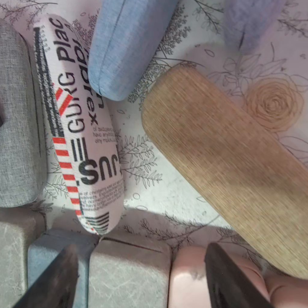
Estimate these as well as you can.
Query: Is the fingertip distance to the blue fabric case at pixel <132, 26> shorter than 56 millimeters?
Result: no
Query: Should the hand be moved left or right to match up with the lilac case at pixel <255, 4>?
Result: For the lilac case at pixel <255, 4>, it's right.
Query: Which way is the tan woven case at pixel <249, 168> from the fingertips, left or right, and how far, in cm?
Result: 7.3 centimeters to the right, roughly.
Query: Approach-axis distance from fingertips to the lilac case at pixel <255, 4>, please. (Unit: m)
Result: About 0.069 meters, forward only.
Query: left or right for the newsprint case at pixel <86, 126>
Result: Confirmed: left.
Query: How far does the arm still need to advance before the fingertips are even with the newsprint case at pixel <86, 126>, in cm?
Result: Approximately 7.7 centimeters.
